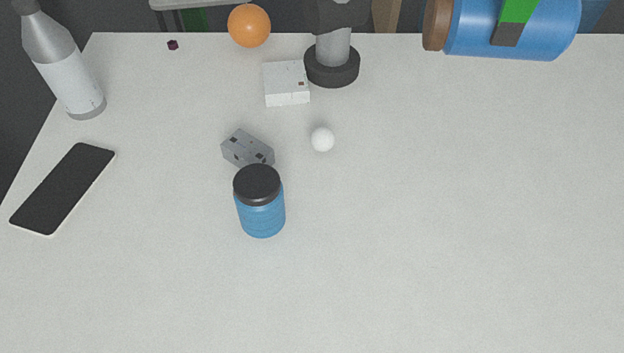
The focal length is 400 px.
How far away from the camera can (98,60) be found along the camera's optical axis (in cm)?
77.1

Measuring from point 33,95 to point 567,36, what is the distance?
2.337 m

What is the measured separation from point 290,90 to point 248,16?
175 millimetres

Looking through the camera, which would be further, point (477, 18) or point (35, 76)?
point (35, 76)

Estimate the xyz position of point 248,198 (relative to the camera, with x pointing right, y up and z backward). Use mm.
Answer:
(-74, -26, -474)

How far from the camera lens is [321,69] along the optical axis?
0.706 m

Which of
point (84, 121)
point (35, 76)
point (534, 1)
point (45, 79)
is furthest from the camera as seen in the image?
point (35, 76)

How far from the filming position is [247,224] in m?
0.519

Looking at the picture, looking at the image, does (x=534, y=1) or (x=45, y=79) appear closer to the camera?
(x=534, y=1)

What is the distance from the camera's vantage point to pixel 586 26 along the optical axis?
2.109 m

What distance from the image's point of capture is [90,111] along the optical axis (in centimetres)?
67.0

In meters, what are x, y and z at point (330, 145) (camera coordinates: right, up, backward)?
(0.028, 0.047, -0.618)

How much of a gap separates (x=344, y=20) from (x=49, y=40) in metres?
0.426

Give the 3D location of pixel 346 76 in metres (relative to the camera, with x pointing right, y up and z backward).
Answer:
(0.061, 0.175, -0.710)

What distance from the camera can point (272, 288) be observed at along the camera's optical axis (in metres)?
0.507

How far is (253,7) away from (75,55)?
0.313 meters

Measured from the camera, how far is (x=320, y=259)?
20.90 inches

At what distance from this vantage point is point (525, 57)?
341mm

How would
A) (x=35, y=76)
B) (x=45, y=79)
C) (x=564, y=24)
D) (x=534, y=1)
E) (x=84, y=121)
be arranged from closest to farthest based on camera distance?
(x=534, y=1), (x=564, y=24), (x=45, y=79), (x=84, y=121), (x=35, y=76)

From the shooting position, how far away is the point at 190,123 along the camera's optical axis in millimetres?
675

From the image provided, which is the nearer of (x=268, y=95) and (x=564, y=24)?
(x=564, y=24)

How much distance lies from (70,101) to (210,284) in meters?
0.386

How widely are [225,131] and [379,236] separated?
0.995ft
